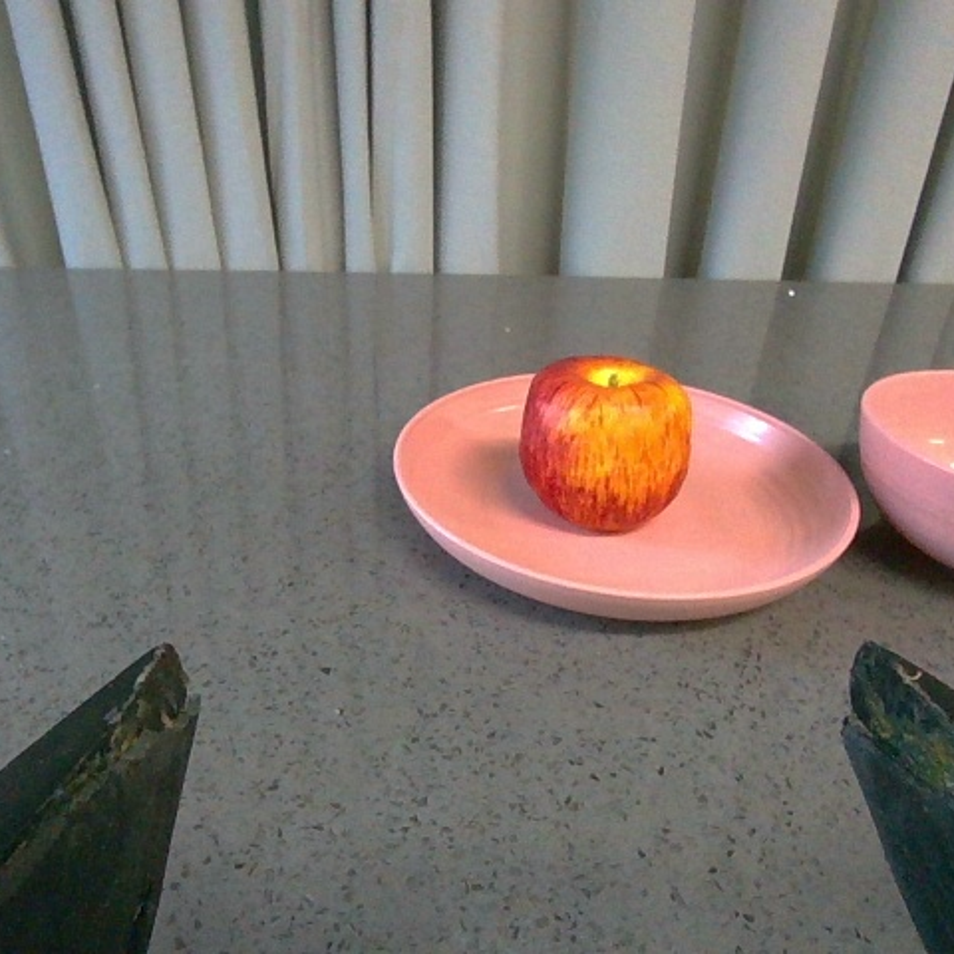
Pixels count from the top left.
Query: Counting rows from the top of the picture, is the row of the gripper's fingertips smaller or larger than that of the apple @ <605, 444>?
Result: larger
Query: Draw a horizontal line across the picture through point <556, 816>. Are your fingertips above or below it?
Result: above
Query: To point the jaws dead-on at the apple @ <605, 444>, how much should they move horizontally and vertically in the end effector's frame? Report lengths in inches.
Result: 2.2 in right, then 2.6 in down
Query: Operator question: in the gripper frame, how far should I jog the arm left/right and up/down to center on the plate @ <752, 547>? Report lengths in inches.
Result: 4.9 in right, then 4.6 in down
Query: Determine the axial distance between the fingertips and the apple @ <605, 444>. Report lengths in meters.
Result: 0.191 m
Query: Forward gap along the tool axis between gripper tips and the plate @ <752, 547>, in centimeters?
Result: 19.5 cm
